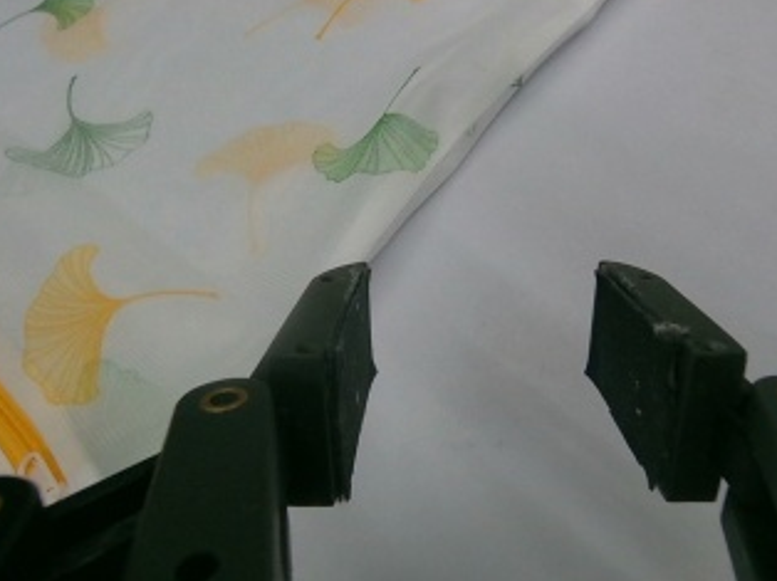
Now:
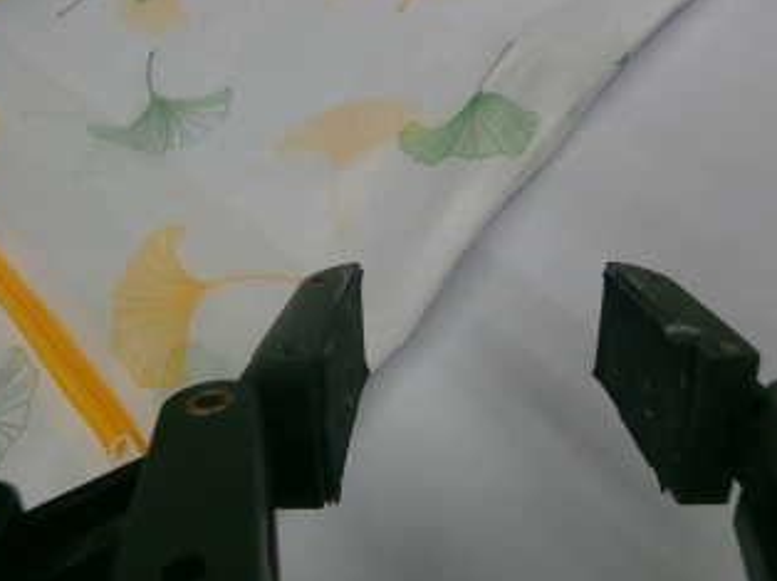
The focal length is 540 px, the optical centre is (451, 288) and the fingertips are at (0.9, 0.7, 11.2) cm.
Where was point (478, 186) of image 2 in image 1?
[380, 201]
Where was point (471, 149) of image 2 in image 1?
[373, 166]
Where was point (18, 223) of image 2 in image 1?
out of view
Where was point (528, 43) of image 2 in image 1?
[431, 68]
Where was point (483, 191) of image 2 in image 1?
[384, 206]
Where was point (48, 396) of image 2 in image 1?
out of view
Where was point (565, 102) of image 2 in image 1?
[464, 122]
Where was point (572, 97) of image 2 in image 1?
[470, 117]
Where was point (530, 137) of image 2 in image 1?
[431, 154]
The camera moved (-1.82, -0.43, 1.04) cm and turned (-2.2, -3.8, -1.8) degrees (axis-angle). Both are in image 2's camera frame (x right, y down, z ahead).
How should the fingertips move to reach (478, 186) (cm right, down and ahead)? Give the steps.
In image 1: (380, 201)
Lens distortion: small
With the camera's turn undone = (380, 201) rotated by (2.2, 3.8, 1.8) degrees = (419, 179)
Shift in x = 419 - 478 = -59 px
Pixels from centre = 419 - 451 = -32 px
Depth = (focal length · move right - pixels from centre · move ahead) / shift = (540 · (-1.82) - (-32) · 1.04) / (-59) = (-982.8 - (-33.28)) / (-59) = -949.52 / (-59) = 16.1 cm
Right of the camera = (x - centre x) · depth / focal length = (478 - 451) · 16.1 / 540 = 0.8 cm
Down from the camera = (y - centre y) · depth / focal length = (186 - 288) · 16.1 / 540 = -3.0 cm
Offset = (right, down, depth) - fingertips = (0.8, -3.0, 16.1) - (0.9, 0.7, 11.2) = (-0.1, -3.7, 4.9) cm
If I closed now, would that point be between the fingertips? no
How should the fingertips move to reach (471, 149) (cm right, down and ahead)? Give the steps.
In image 1: (373, 166)
Lens distortion: small
With the camera's turn undone = (373, 166) rotated by (2.2, 3.8, 1.8) degrees = (413, 143)
Shift in x = 413 - 471 = -58 px
Pixels from centre = 413 - 451 = -38 px
Depth = (focal length · move right - pixels from centre · move ahead) / shift = (540 · (-1.82) - (-38) · 1.04) / (-58) = (-982.8 - (-39.52)) / (-58) = -943.28 / (-58) = 16.3 cm
Right of the camera = (x - centre x) · depth / focal length = (471 - 451) · 16.3 / 540 = 0.6 cm
Down from the camera = (y - centre y) · depth / focal length = (149 - 288) · 16.3 / 540 = -4.2 cm
Offset = (right, down, depth) - fingertips = (0.6, -4.2, 16.3) - (0.9, 0.7, 11.2) = (-0.3, -4.9, 5.1) cm
If I closed now, would that point be between the fingertips? no
